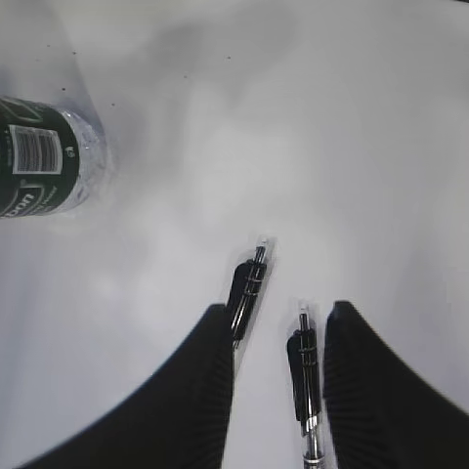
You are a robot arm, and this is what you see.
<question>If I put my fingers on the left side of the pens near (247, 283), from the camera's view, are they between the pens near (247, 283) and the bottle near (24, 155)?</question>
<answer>Yes</answer>
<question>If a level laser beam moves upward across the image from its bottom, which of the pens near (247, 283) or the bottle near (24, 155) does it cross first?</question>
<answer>The pens</answer>
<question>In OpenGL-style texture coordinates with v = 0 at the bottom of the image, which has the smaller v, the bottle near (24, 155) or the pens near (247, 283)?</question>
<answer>The pens</answer>
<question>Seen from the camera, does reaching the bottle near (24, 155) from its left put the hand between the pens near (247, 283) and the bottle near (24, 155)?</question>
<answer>No</answer>
